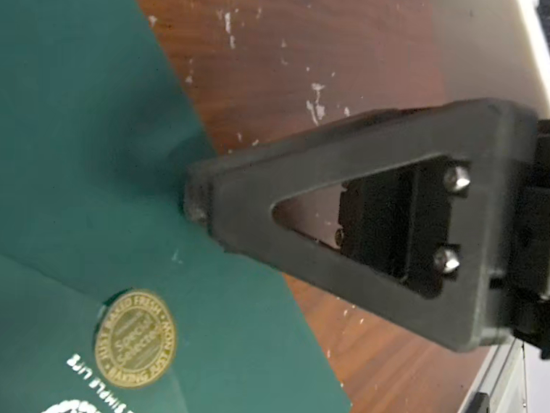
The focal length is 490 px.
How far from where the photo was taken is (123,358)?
0.448 feet

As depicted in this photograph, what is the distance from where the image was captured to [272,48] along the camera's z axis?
187 millimetres

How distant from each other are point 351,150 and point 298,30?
0.10 metres

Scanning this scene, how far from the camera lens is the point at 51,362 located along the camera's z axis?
12.2 centimetres

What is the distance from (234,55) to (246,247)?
75mm

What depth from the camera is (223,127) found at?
0.549 ft

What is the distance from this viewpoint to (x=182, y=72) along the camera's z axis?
0.15 meters

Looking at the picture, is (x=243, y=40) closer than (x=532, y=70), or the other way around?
(x=532, y=70)

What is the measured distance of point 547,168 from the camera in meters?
0.12

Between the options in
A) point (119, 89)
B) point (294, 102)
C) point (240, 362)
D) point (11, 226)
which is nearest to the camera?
point (11, 226)

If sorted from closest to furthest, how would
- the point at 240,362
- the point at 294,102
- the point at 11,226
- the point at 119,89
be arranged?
the point at 11,226 < the point at 119,89 < the point at 240,362 < the point at 294,102

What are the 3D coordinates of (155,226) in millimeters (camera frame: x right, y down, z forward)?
(-32, 6, 145)

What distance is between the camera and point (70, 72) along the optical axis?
128 millimetres

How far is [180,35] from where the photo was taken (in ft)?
0.51

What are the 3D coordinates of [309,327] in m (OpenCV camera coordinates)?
(0.016, 0.048, 0.204)

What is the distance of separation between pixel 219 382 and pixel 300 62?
0.387ft

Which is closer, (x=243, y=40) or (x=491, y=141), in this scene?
(x=491, y=141)

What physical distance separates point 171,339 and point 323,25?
138 mm

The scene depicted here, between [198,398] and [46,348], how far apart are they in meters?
0.05

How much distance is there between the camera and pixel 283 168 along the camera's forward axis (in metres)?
0.12

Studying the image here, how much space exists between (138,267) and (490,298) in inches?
3.82

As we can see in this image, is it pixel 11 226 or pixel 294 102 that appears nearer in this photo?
pixel 11 226

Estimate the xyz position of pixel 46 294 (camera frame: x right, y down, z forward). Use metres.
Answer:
(-0.050, 0.019, 0.121)
